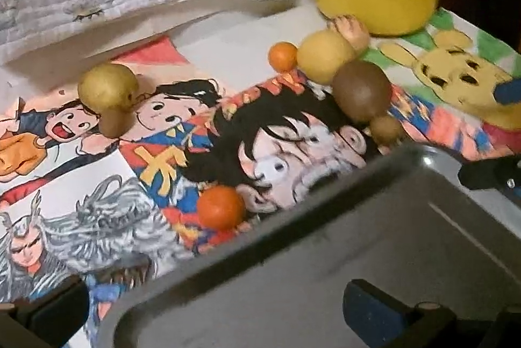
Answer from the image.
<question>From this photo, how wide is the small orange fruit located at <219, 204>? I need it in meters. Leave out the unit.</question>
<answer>0.034</answer>
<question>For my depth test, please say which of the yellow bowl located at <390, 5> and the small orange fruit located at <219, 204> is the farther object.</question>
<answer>yellow bowl</answer>
